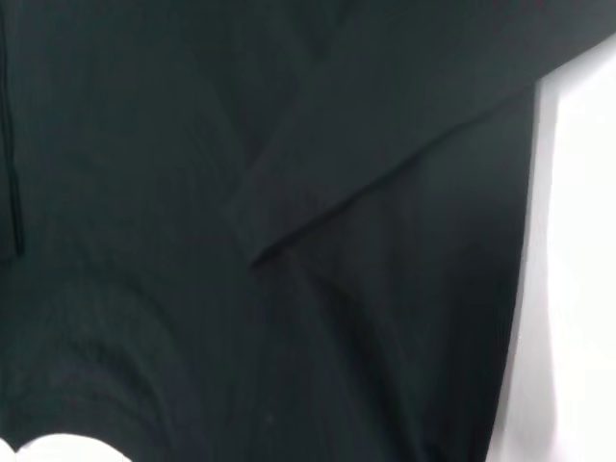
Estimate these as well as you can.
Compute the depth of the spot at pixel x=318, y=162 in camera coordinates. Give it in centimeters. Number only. 29.9
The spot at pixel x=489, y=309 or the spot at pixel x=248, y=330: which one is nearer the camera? spot at pixel x=489, y=309
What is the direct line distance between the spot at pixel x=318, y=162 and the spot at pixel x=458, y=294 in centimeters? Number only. 9.6
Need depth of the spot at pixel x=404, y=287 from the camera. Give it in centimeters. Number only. 28.2
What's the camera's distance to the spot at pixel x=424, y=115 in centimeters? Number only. 27.3
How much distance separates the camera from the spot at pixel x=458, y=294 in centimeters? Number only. 27.2
